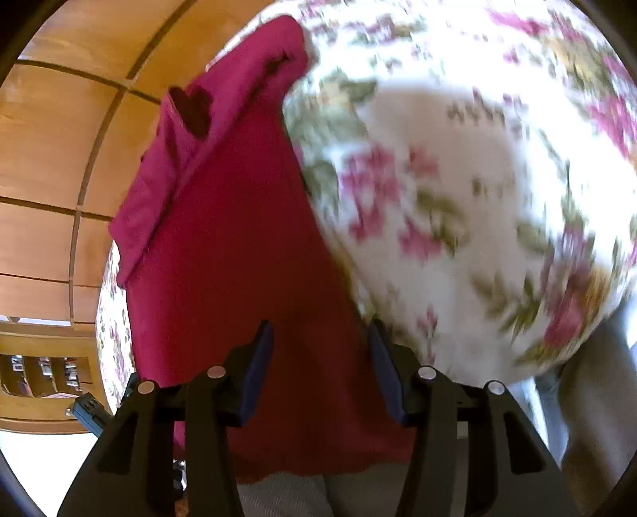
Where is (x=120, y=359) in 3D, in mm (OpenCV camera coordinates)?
(-476, 223, 410)

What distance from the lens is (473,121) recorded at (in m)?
0.094

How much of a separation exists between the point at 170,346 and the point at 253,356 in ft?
0.619

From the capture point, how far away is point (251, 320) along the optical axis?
155 mm

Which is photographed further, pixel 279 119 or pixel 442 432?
pixel 279 119

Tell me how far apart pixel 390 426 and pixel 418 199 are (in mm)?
117

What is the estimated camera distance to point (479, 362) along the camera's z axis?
0.318ft

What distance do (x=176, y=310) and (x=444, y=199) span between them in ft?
0.784

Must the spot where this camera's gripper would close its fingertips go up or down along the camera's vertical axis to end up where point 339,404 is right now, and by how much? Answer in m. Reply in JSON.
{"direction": "down", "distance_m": 0.038}

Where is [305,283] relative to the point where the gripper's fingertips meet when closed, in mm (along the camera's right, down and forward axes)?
(-8, -27, 8)

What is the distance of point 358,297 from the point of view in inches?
4.86

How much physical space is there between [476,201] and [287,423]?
165 mm

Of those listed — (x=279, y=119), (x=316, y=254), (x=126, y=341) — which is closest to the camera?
(x=316, y=254)

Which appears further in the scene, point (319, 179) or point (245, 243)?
point (245, 243)

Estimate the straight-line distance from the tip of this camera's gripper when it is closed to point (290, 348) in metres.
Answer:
0.022

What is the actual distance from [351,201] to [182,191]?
199mm

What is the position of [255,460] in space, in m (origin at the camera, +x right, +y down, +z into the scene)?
(-0.047, 0.147, 0.138)

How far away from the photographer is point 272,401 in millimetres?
138

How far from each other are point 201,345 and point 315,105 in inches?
8.25

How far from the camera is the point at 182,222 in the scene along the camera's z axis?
21.7cm

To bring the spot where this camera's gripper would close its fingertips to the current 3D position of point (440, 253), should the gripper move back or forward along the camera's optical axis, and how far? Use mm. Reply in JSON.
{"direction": "back", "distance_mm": 25}

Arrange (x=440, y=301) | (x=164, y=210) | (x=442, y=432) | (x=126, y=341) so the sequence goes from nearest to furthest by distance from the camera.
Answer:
(x=442, y=432) < (x=440, y=301) < (x=164, y=210) < (x=126, y=341)

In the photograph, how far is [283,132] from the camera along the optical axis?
15.9 centimetres

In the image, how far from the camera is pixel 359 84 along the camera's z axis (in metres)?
0.132

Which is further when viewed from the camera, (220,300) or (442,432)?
(220,300)

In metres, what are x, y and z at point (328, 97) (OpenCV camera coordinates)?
(0.007, -0.121, 0.143)

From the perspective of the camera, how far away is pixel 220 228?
182 millimetres
